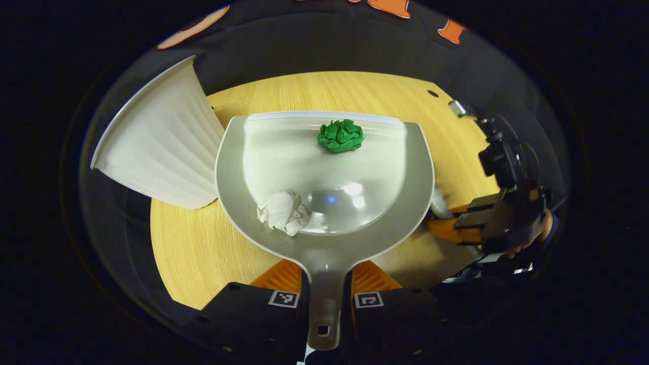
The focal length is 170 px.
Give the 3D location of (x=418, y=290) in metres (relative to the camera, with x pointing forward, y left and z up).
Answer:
(0.062, -0.054, -0.069)

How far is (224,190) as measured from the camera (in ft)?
0.395

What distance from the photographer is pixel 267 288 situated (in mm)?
77

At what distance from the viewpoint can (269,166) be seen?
6.31 inches

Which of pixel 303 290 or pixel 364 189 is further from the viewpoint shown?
pixel 364 189

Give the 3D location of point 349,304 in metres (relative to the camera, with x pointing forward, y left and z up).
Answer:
(0.065, -0.014, -0.074)

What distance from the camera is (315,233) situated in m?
0.148

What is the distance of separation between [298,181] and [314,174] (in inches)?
0.69

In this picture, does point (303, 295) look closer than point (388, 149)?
Yes

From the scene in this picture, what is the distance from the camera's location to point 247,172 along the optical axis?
0.510ft

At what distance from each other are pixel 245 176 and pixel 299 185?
0.058m

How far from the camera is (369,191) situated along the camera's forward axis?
0.526 feet

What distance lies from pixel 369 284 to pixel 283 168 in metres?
0.140

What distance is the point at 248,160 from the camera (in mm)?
158

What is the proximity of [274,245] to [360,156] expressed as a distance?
128mm

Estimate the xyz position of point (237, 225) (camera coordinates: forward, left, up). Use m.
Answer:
(0.108, 0.067, -0.035)

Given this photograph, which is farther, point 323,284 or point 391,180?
point 391,180

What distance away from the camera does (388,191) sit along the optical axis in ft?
0.525

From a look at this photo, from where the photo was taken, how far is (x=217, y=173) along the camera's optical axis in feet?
0.387

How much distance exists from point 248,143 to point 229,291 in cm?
15.7

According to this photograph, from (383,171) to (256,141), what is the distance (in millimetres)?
142
